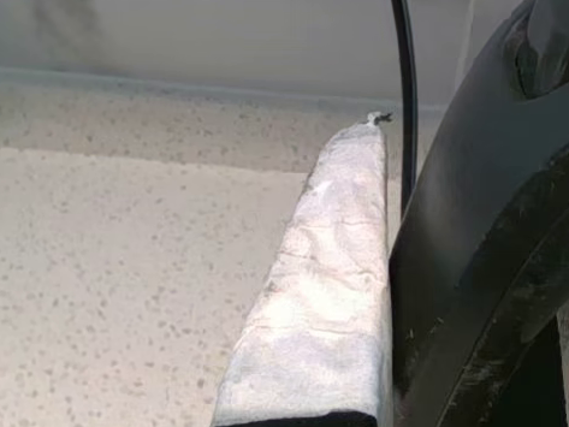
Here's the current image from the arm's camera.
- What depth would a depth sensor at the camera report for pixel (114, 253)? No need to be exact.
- Roughly 423 mm
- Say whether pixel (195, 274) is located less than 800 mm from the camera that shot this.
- Yes
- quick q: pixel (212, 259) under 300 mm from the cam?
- No
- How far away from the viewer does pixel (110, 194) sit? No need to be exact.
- Roughly 458 mm
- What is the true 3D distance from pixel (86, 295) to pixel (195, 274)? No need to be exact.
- Roughly 54 mm
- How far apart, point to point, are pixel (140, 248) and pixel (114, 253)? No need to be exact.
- Roughly 13 mm
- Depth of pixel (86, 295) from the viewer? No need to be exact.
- Roughly 402 mm
